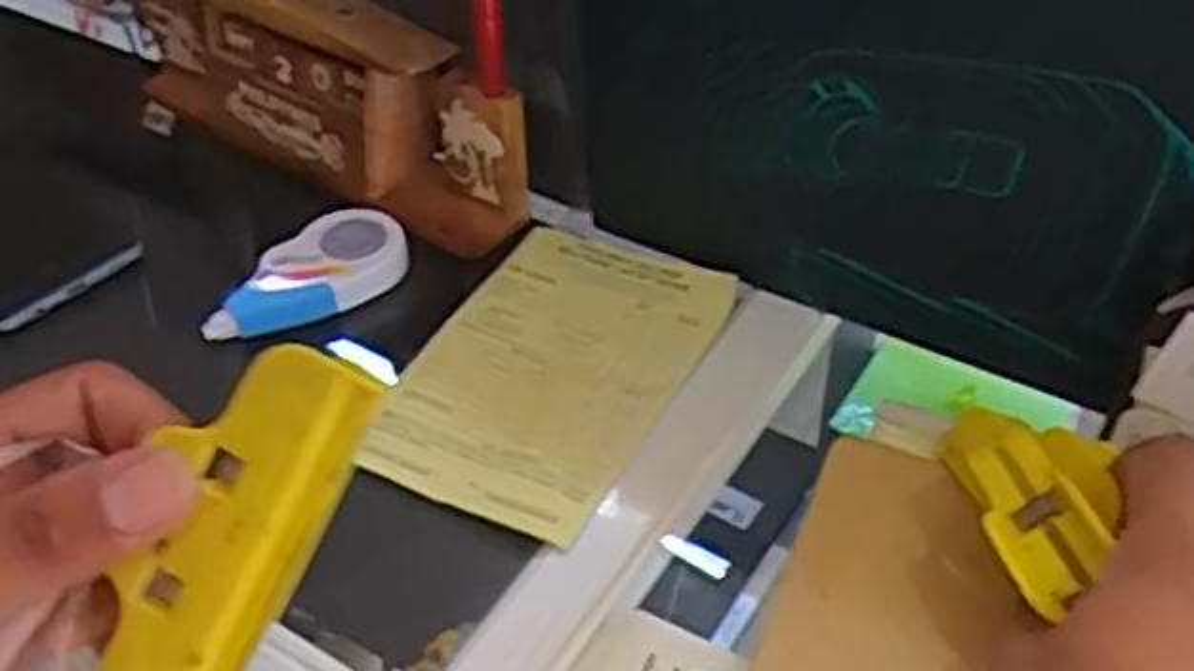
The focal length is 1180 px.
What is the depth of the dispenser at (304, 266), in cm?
50.6
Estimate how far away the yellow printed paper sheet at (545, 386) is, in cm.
47.5
